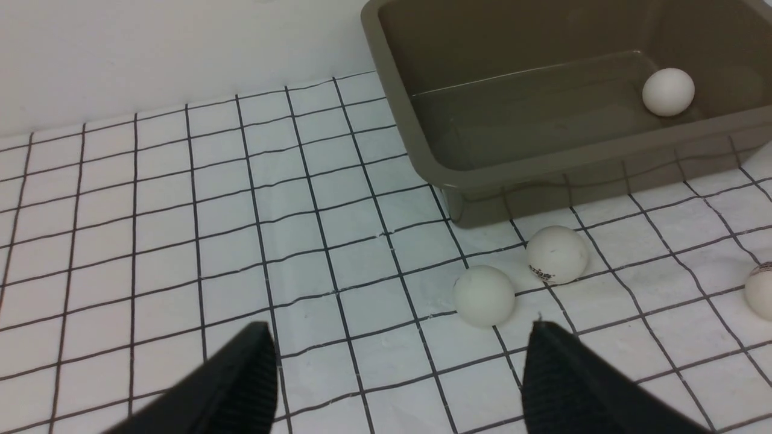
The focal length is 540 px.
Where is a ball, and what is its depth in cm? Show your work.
Position in the image: (668, 88)
Edges: (642, 92), (694, 92)
Size in pixels = 694 - 642 = 52 px
True size ~ 4.2 cm
Distance = focal length * true size / size in pixels = 540 * 4.2 / 52 = 43.6 cm
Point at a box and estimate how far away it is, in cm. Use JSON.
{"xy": [513, 74], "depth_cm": 53.1}
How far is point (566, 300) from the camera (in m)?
0.377
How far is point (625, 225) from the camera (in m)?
0.414
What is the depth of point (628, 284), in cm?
38.2
